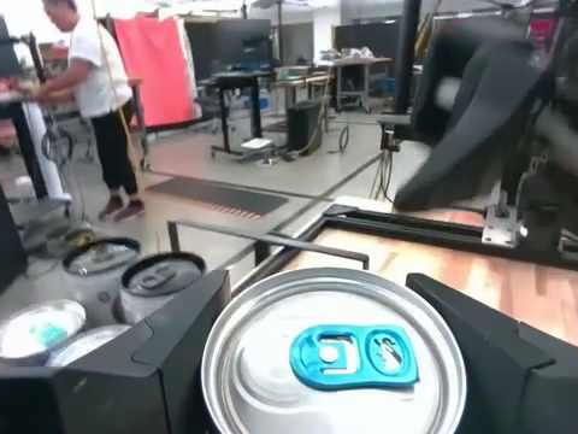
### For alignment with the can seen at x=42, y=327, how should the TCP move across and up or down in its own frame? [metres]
left: 0.158 m, then down: 0.087 m

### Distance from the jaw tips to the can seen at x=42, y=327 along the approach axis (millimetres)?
104 mm

